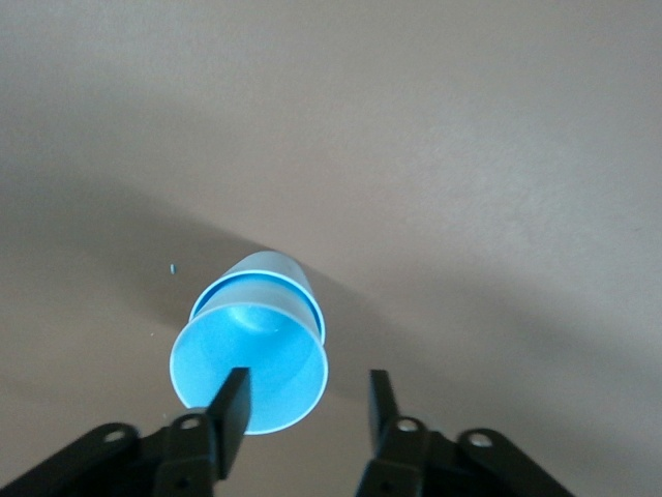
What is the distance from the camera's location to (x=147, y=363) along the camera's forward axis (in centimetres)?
31.6

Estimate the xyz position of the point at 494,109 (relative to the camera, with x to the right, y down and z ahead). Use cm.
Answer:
(11.5, -10.2, 28.5)

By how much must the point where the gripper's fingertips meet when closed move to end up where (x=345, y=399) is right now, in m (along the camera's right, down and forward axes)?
(0.020, 0.061, 0.172)

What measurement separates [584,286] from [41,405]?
45.0cm

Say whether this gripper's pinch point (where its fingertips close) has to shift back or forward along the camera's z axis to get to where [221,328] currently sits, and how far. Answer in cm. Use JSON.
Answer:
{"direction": "forward", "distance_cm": 10.7}

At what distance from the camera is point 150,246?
29.3 centimetres

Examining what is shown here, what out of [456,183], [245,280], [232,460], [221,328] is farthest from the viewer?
[456,183]

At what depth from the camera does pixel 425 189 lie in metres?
0.296

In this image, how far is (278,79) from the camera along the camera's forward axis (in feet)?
0.885

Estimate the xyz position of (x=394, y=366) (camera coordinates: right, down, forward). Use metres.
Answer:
(0.050, 0.094, 0.332)

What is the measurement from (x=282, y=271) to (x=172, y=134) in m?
0.125

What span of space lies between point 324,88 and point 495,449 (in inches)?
9.49

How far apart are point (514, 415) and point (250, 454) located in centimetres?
23.4

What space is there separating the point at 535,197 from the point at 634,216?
0.086 metres

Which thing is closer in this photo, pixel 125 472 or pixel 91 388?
pixel 125 472

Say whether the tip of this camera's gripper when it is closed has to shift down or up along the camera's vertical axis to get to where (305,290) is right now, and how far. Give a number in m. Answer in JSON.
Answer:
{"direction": "up", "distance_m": 0.039}

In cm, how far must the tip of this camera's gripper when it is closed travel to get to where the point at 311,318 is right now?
6.7

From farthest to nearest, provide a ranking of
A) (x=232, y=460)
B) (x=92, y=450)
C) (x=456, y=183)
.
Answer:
1. (x=456, y=183)
2. (x=232, y=460)
3. (x=92, y=450)

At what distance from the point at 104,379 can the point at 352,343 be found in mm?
199

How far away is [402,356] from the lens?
12.99 inches

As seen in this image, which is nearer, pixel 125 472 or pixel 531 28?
pixel 125 472

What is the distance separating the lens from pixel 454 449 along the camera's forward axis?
0.365 ft

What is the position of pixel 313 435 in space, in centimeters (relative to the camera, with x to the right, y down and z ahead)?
(-1.8, 15.7, 34.3)

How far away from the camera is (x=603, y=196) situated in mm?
307

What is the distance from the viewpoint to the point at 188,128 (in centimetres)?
27.4

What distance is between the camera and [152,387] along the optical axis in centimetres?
32.2
